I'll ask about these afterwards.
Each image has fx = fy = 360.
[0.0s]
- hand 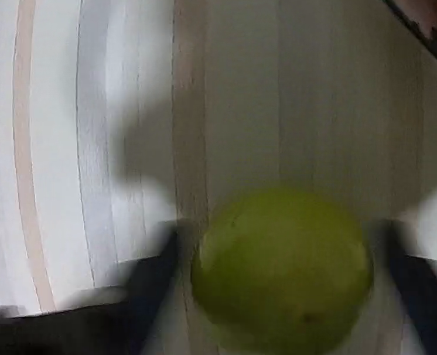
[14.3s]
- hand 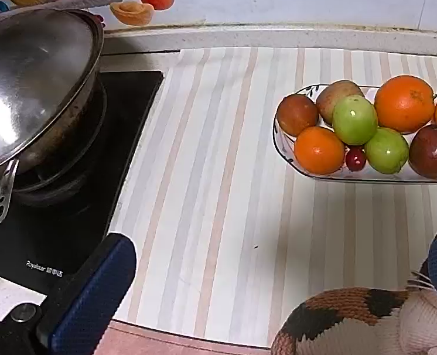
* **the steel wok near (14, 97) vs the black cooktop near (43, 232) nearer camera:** The steel wok
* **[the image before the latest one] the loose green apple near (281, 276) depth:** 80 mm
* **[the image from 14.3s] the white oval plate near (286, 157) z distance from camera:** 448 mm
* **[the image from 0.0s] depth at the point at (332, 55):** 119 mm
